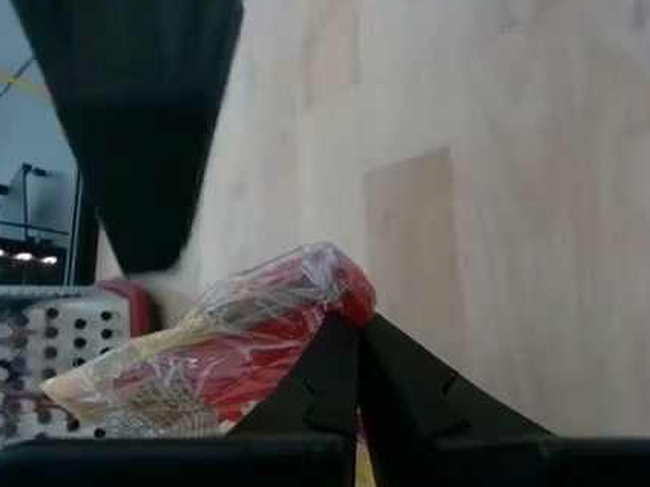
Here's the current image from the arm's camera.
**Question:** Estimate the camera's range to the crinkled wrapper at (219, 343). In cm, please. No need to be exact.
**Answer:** Approx. 11 centimeters

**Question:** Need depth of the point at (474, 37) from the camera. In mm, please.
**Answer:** Approx. 231 millimeters

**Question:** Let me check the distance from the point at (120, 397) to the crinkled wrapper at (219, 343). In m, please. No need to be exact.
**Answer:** Approx. 0.03 meters

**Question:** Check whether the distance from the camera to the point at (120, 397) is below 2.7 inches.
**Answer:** No

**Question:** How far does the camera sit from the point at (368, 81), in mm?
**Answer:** Approx. 269 millimeters

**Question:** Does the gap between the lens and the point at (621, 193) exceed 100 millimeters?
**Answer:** Yes

